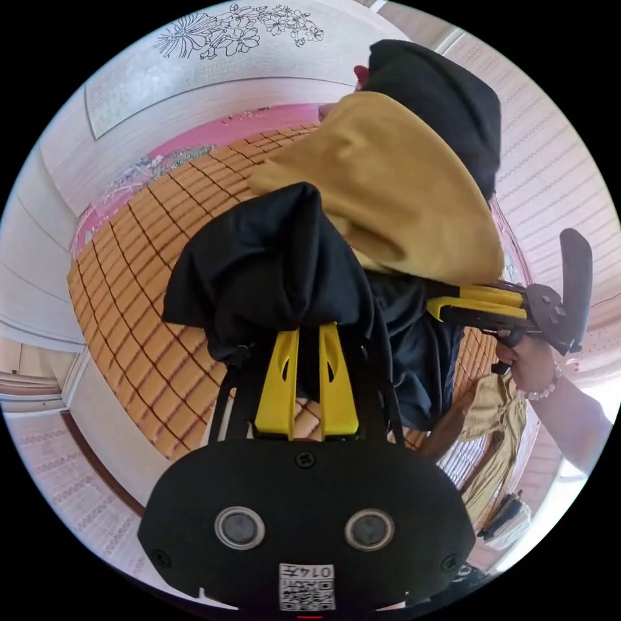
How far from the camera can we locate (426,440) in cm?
18.7
